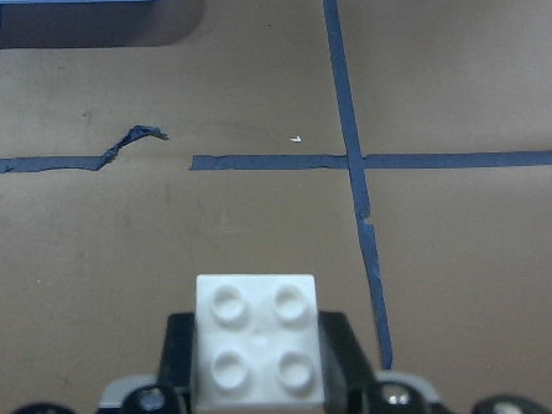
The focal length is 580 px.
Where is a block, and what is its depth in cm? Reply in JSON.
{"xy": [256, 332], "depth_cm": 14.8}
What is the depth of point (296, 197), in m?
0.355
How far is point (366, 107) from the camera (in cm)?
38.5
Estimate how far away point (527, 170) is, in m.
0.371
